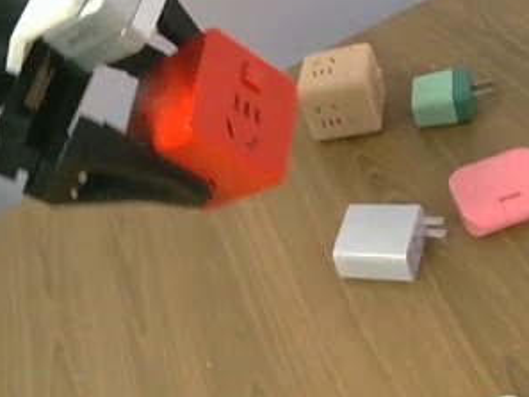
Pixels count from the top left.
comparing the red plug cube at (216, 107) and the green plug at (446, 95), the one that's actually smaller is the green plug.
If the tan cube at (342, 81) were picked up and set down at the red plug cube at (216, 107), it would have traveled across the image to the left.
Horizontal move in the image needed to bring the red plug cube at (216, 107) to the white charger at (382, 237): right.
